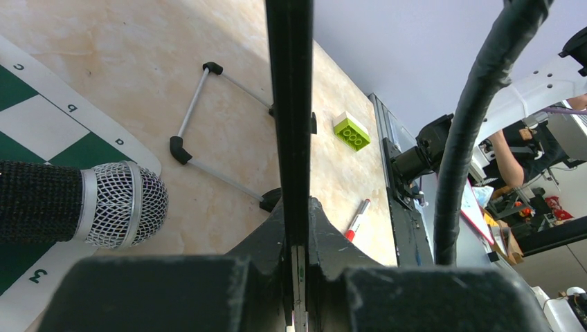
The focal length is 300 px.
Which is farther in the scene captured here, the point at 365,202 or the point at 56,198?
the point at 365,202

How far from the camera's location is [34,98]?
194 mm

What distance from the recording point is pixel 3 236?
0.13 meters

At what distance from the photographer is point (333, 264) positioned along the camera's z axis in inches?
2.95

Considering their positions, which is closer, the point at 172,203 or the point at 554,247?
the point at 172,203

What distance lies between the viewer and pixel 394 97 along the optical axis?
875 millimetres

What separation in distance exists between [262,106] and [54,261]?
283 mm

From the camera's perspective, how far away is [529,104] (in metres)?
0.49

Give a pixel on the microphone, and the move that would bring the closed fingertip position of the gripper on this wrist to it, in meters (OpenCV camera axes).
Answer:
[121, 204], offset (-0.092, 0.001, 0.004)

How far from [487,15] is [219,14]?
64.6 cm

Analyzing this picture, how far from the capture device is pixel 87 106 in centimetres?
21.7

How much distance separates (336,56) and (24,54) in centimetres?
70.6

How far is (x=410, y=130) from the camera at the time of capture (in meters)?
0.94

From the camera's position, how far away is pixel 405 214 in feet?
1.86

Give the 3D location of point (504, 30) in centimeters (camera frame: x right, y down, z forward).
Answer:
(4.9, -3.3, 7.1)

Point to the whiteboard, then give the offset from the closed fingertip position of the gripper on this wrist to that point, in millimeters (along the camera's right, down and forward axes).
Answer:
[473, 213], offset (572, 136, 824)

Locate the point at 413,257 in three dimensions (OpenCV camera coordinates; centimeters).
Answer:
(19.1, 15.2, 49.3)

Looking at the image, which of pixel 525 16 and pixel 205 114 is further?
pixel 205 114

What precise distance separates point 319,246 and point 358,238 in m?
0.33

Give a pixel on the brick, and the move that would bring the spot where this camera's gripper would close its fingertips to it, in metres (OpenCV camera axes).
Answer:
(351, 131), offset (0.095, -0.080, 0.382)
